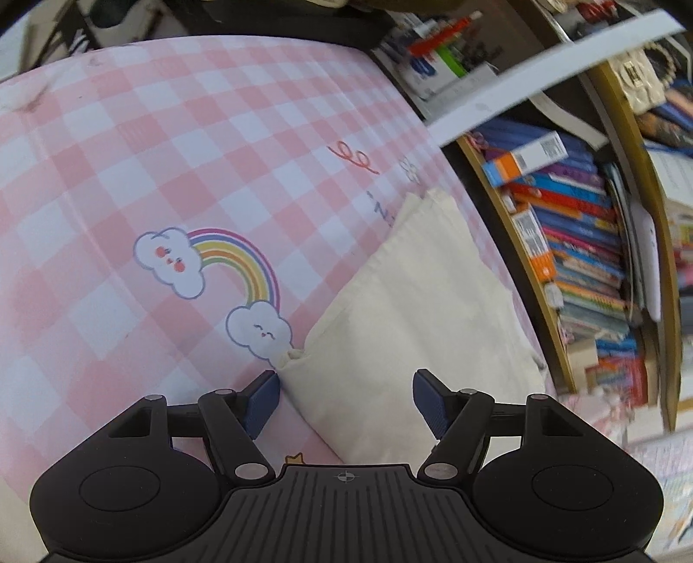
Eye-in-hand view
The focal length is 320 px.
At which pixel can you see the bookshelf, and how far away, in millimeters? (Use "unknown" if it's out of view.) (576, 243), 495mm
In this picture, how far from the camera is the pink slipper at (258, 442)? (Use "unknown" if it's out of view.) unknown
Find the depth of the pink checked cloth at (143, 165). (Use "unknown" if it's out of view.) Close to 141mm.
